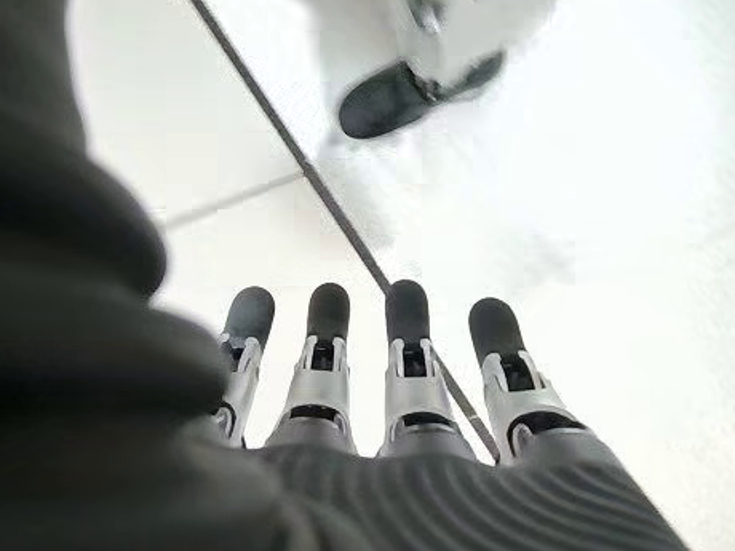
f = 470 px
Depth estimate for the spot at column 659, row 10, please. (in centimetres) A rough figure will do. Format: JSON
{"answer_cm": 48}

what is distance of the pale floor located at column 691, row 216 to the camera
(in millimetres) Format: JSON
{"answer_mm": 514}

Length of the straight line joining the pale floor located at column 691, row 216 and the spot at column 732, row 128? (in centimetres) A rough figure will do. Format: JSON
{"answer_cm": 9}

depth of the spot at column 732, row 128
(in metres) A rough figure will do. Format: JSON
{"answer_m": 0.49}

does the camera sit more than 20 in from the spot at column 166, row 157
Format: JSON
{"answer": false}

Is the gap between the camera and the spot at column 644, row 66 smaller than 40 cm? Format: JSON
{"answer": false}

